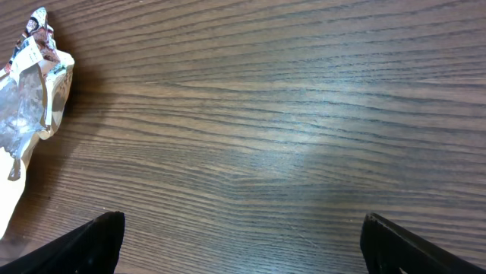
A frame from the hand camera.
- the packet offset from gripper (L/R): 18 centimeters left
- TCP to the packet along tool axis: 14 centimeters
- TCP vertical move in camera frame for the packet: up
